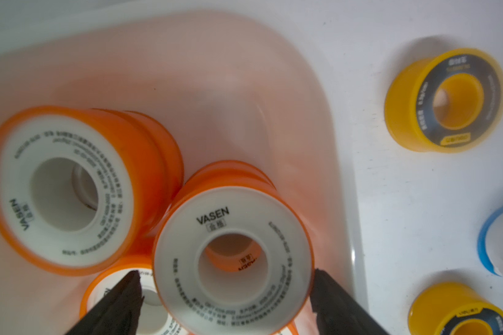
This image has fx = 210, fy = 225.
**Question:** Compute the left/right, up/down and forward/back components of the move to the spool beneath at (164, 326), in the hand frame. [mm] Leave out the unit. Positive means right and down and forward.
**Answer:** -42, 53, 9

